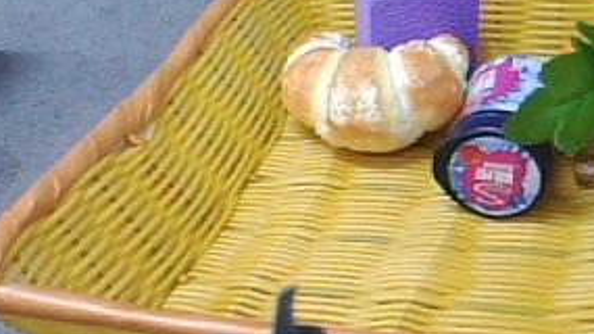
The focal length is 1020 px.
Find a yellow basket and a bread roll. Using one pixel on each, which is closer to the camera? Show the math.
Yellow basket: at (526, 332), depth ≈ 39.1 cm
Bread roll: at (363, 97), depth ≈ 49.6 cm
Compare the depths: 39.1 < 49.6
Answer: yellow basket
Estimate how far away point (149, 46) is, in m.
0.713
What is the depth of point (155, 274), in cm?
42.6
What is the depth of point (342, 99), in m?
0.500
